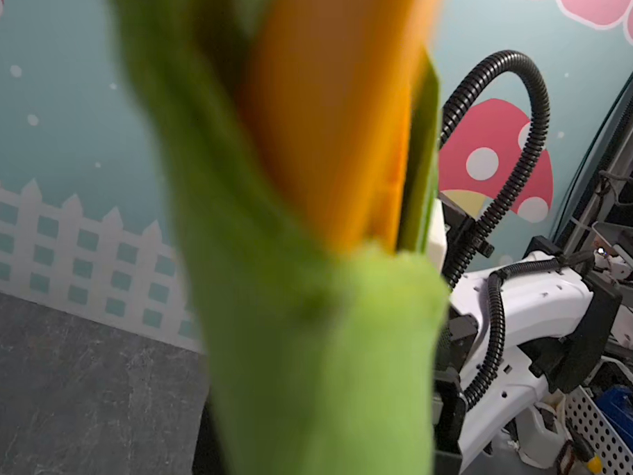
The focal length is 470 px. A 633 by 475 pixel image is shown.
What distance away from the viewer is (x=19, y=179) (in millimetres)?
711

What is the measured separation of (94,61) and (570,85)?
0.65 m

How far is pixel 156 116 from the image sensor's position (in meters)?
0.07

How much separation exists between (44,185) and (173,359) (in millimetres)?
305

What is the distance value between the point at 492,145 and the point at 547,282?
0.26 metres

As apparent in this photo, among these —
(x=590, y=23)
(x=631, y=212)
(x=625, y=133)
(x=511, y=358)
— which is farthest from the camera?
(x=631, y=212)

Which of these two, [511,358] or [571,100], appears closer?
[511,358]

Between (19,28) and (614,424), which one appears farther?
(614,424)

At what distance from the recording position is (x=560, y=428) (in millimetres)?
787

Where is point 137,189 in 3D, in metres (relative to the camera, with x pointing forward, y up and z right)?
(0.704, 0.071, -0.259)

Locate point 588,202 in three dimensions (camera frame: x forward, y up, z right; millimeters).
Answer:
(649, 48, 394)

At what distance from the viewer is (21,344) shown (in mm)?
685

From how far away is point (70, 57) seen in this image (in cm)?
62.3

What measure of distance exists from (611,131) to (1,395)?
2.775 feet

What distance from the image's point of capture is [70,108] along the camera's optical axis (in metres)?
0.66

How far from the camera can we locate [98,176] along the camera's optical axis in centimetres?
70.0

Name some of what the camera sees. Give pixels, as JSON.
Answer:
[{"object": "napkin", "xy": [311, 364]}]

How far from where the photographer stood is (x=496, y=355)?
376mm
